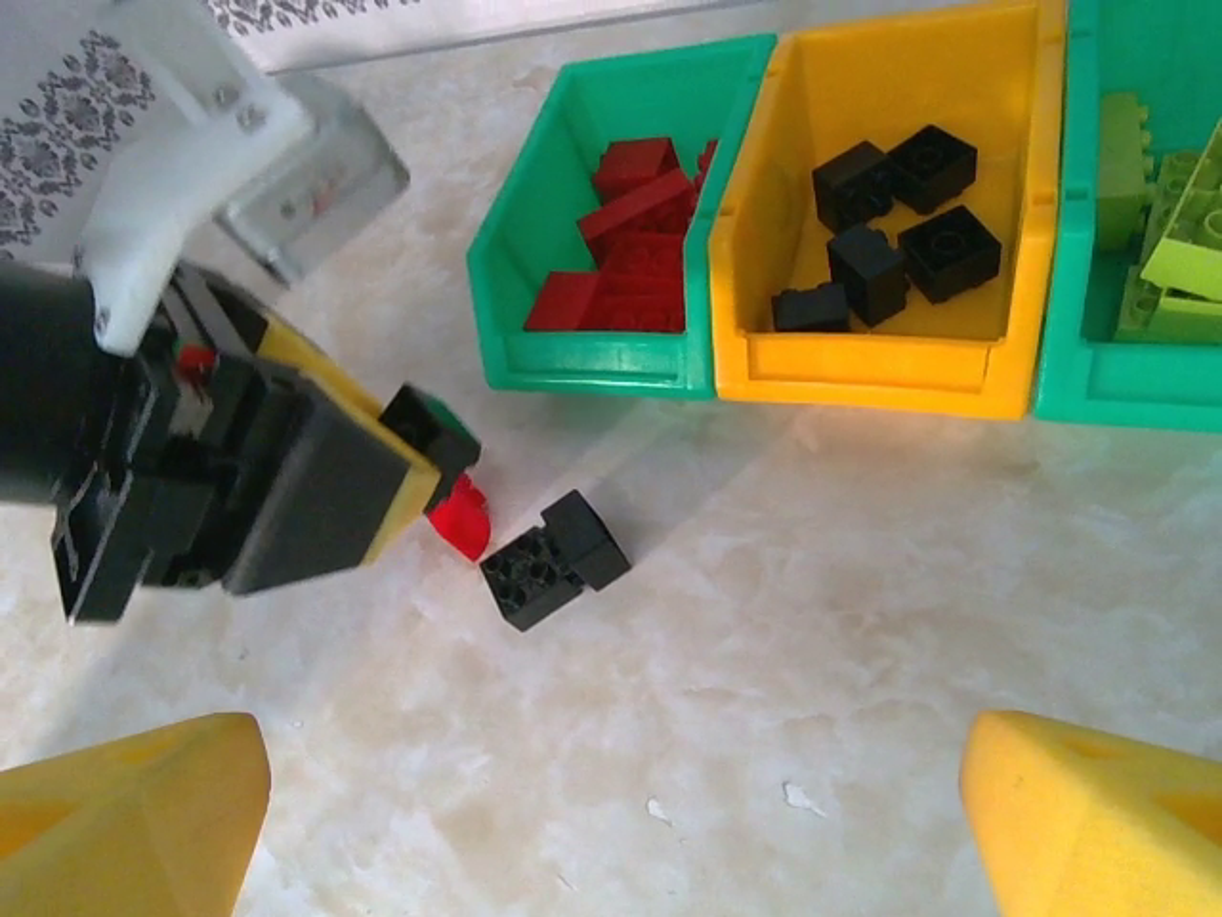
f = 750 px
The red lego at (631,163) measures 47mm across.
Checking the yellow bin against the red lego at (631,163), the one with less depth is the yellow bin.
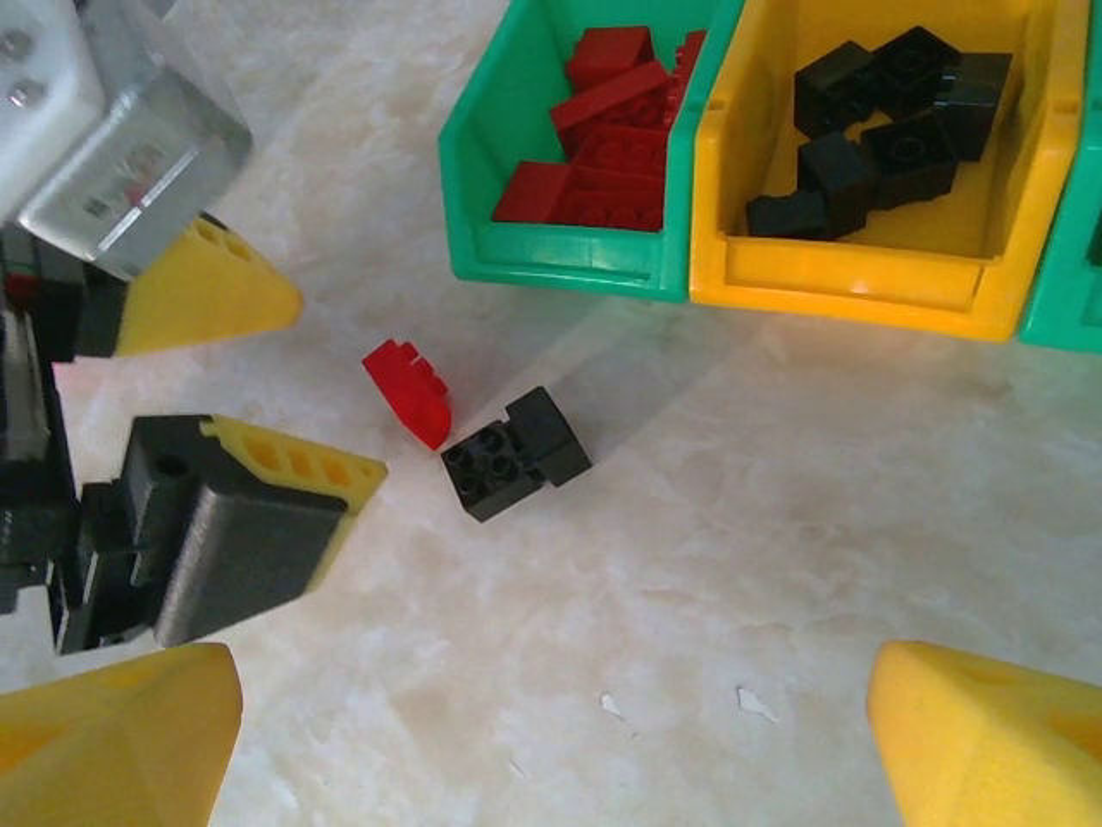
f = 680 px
Checking the red lego at (415,391) against the yellow bin, the one with less depth is the yellow bin.
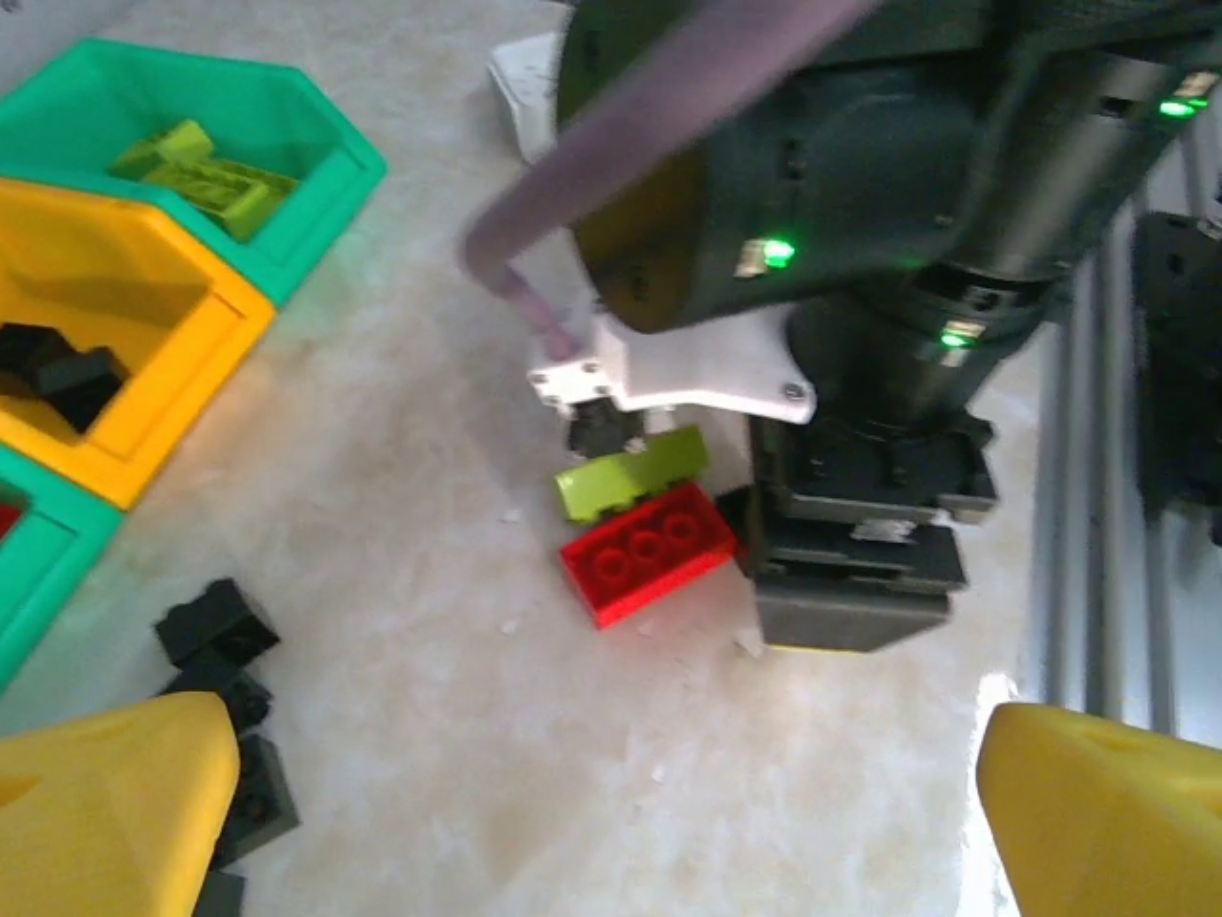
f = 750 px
Checking the green bin at (104,96) against the red lego at (673,539), the one with less depth is the red lego.
